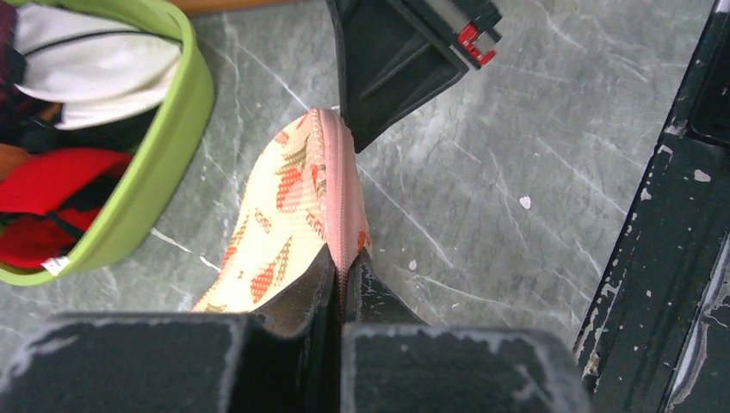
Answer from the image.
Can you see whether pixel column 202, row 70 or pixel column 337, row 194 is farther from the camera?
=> pixel column 202, row 70
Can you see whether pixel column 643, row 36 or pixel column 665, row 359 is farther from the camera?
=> pixel column 643, row 36
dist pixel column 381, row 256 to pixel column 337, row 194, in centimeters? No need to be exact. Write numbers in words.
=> nineteen centimetres
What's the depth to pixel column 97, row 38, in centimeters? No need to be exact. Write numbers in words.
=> thirty-four centimetres
